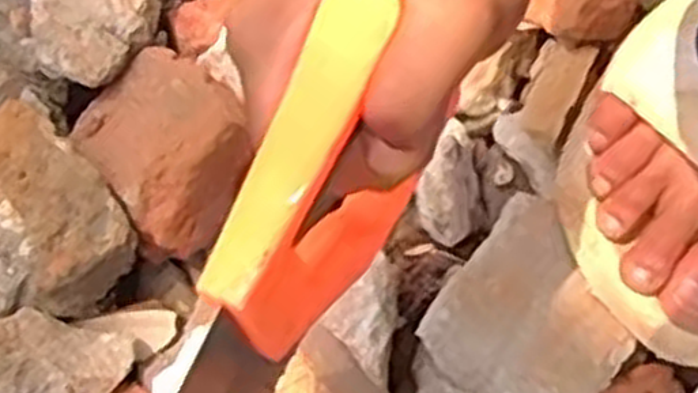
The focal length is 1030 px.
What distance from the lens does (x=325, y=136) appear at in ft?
0.903

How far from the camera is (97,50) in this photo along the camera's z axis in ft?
1.572

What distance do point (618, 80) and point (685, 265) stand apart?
0.082m

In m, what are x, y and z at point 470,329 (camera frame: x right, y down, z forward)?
(0.049, 0.055, 0.429)

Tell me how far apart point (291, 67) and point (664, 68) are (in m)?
0.212

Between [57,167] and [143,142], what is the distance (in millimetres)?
43

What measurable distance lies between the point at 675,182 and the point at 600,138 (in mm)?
36

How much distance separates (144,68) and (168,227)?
0.284 ft

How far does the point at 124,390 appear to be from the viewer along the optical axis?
452 mm

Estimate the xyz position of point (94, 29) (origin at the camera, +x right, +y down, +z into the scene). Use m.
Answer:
(-0.121, -0.080, 0.484)

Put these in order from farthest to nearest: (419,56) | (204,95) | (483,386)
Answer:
(204,95), (483,386), (419,56)

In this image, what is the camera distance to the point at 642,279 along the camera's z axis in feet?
1.399

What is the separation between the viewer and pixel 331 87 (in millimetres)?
278

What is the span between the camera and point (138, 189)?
0.452 m

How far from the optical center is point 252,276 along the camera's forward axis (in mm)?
265

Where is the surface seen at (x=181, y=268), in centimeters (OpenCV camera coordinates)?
(-8.0, 3.5, 49.0)

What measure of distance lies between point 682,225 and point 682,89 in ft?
0.183

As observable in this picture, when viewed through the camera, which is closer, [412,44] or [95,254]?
[412,44]

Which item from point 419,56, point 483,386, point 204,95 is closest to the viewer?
point 419,56

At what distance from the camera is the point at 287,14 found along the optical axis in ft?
0.945

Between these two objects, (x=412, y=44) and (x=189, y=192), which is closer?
(x=412, y=44)

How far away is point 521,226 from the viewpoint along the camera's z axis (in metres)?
0.461
